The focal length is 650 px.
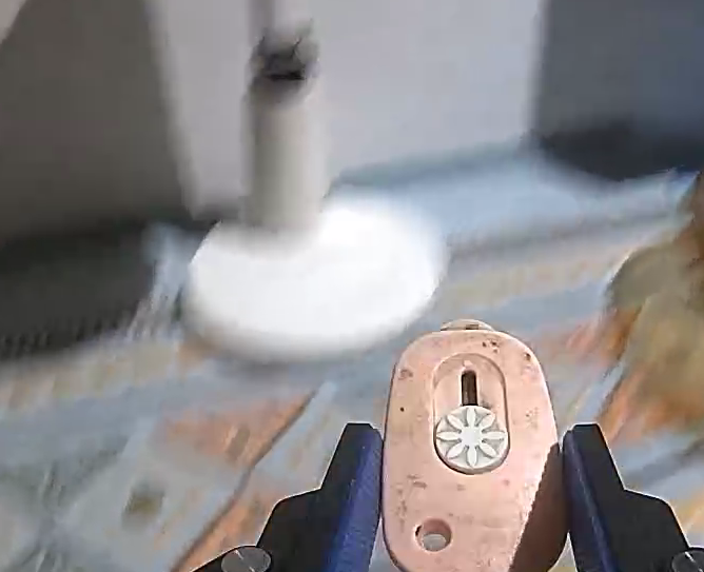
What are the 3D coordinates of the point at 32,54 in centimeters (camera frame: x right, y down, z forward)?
(-21.7, -14.8, 37.1)

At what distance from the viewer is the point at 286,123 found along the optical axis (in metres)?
0.367

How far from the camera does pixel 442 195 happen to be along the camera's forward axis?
0.487m

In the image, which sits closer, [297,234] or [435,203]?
[297,234]

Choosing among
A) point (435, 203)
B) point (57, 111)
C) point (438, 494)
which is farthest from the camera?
point (435, 203)

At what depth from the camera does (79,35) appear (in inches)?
14.73

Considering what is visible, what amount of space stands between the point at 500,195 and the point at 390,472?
39.9 centimetres

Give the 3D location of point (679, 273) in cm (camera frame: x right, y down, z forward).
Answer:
(22.4, -0.8, 40.5)

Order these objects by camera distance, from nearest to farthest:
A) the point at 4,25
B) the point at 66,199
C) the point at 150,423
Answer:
the point at 150,423
the point at 4,25
the point at 66,199

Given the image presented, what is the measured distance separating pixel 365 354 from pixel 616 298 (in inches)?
6.53

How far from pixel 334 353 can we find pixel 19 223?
0.877ft

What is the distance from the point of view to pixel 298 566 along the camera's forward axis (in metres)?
0.085

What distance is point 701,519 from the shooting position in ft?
0.824

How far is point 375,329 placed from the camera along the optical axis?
0.348 meters

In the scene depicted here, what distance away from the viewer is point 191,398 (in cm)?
33.4

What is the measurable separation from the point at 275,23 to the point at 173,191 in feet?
0.538

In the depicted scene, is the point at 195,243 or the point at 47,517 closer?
the point at 47,517

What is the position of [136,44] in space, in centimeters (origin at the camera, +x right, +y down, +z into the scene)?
(-14.7, -15.5, 39.0)

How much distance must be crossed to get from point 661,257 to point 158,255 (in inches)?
13.92

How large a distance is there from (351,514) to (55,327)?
0.343 meters

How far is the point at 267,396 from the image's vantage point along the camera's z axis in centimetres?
33.5

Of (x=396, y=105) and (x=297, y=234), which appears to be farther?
(x=396, y=105)

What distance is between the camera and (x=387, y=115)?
1.538ft
